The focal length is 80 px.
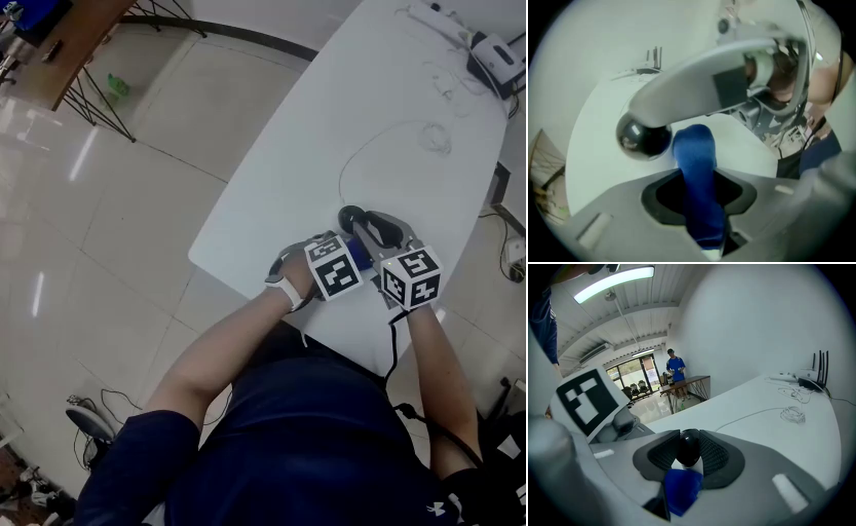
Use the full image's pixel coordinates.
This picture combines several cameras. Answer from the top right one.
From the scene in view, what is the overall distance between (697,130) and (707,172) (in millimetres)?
59

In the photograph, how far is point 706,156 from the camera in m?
0.10

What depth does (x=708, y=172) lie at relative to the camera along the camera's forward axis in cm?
9.0

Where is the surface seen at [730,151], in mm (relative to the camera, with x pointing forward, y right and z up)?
(187, 93, -57)

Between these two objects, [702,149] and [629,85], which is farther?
[629,85]

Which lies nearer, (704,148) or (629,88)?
(704,148)

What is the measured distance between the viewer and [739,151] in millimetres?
193

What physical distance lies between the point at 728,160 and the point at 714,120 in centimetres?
13.9

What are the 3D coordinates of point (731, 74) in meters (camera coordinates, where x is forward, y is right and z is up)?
(0.041, 0.024, 0.036)

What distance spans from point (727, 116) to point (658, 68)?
666mm

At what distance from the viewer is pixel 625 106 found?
213 mm

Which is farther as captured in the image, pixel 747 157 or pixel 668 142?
pixel 747 157

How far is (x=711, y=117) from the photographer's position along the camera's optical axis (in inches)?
10.31

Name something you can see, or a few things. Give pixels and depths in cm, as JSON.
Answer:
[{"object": "soft cloth", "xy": [693, 148], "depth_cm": 10.2}]

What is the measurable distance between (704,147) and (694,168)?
31 millimetres

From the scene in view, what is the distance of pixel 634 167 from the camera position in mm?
116

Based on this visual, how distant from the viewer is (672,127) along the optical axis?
19.9cm

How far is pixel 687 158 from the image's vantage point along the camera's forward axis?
3.85 inches
